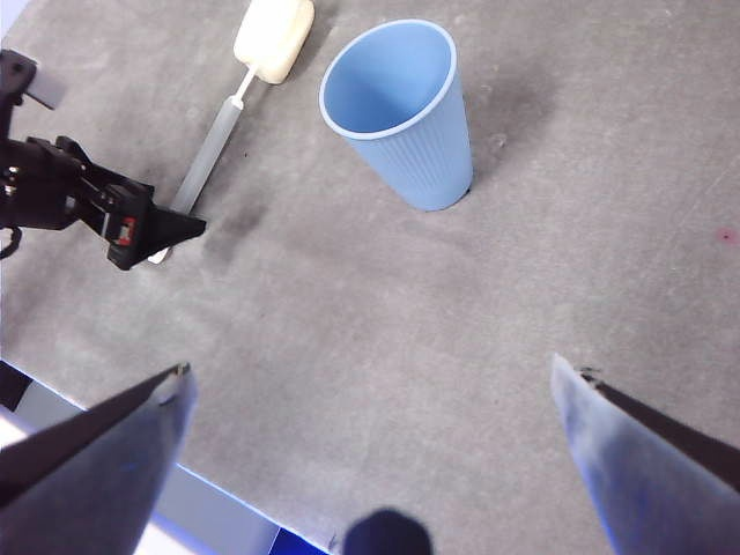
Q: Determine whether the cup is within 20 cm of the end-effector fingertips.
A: nope
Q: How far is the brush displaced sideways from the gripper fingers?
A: 15.0 cm left
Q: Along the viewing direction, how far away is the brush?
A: ~47.9 cm
